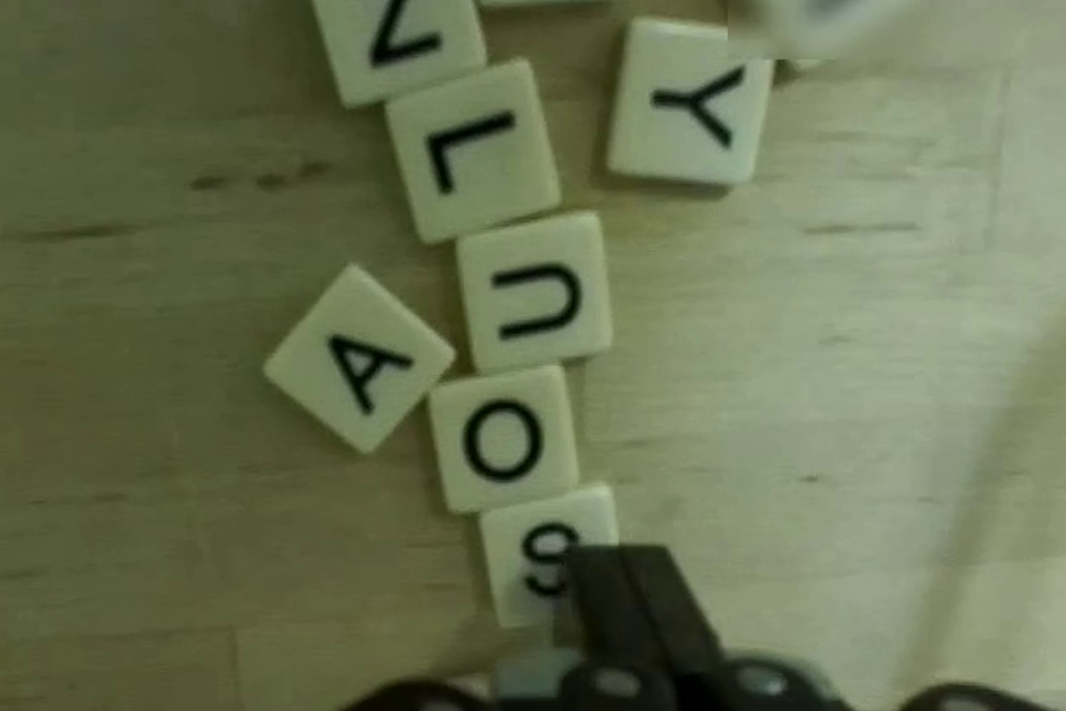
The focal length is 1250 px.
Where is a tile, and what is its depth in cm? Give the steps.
Location: (362, 356)
Opposite edges: (313, 414), (406, 307)
Apparent span = sqrt((406 - 313)**2 + (414 - 307)**2) = 142 px
Real span ~ 1.9 cm
Distance from the camera = focal length * real span / apparent span = 1250 * 1.9 / 142 = 16.7 cm
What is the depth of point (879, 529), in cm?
18.2
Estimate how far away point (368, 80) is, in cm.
15.2
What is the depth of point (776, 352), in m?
0.17
